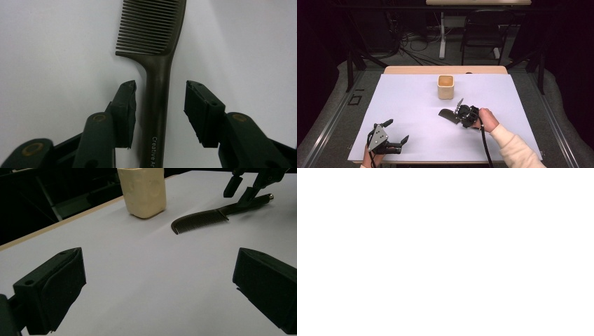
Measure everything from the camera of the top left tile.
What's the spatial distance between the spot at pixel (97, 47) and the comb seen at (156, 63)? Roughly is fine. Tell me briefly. 0.05 m or so.
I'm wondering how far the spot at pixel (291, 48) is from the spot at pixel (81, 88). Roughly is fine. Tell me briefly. Close to 0.22 m.
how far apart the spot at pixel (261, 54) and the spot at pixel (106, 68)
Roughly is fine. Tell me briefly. About 0.16 m apart.
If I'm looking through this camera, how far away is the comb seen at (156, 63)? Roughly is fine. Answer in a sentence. I'd estimate 0.12 m.
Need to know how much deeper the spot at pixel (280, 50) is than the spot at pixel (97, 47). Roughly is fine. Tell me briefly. 0.04 m.
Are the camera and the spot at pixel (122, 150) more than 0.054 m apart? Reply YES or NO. YES
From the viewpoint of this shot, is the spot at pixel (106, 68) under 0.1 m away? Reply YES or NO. NO
